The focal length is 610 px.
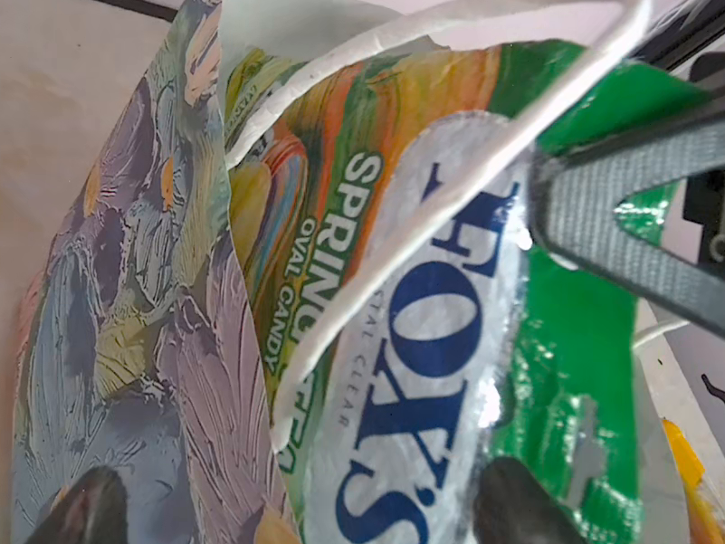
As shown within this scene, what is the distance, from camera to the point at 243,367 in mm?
146

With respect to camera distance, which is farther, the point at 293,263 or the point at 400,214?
the point at 293,263

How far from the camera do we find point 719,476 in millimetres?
794

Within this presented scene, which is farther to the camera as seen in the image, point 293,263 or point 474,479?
point 293,263

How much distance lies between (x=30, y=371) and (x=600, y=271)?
261 mm

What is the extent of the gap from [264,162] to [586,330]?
0.093m

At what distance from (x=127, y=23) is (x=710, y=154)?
49.5 cm

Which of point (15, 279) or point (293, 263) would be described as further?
point (15, 279)

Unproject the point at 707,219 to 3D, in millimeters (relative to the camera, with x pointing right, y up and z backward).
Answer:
(86, 14, -164)

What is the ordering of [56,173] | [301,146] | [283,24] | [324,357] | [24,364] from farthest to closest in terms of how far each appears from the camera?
[56,173] > [24,364] > [283,24] > [301,146] > [324,357]

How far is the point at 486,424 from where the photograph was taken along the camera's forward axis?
0.428ft

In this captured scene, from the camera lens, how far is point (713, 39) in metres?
0.846

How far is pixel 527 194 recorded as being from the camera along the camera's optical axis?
128 millimetres

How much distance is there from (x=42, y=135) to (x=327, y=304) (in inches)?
14.10

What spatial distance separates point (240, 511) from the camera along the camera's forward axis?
0.148 m

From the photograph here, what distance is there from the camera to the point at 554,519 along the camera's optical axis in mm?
89

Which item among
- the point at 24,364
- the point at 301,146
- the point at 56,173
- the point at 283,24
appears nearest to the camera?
the point at 301,146

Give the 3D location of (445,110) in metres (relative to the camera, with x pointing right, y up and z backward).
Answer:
(0.018, 0.034, -0.137)

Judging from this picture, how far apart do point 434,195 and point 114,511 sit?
78 millimetres

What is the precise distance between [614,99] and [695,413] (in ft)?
2.593

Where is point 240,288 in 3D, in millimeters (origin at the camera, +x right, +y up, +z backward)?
(-30, -3, -147)

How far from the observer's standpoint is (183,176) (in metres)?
0.177

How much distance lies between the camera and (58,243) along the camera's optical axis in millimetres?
275
